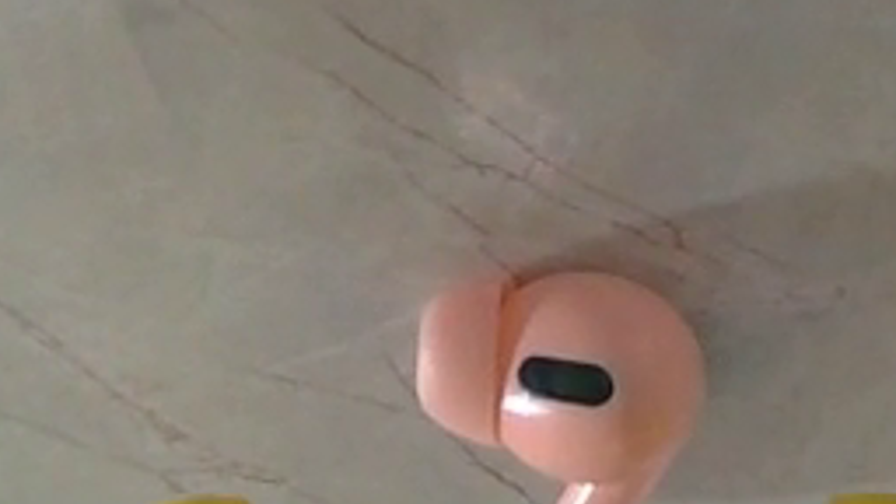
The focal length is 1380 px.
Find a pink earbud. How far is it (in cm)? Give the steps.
Pixel: (572, 369)
Endpoints: (486, 280), (653, 487)
Apparent span = sqrt((653 - 486)**2 + (487 - 280)**2) = 266 px
Actual span ~ 2.0 cm
Depth = focal length * actual span / apparent span = 1380 * 2.0 / 266 = 10.4 cm
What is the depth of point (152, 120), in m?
0.103
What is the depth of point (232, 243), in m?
0.109
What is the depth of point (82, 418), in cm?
12.0
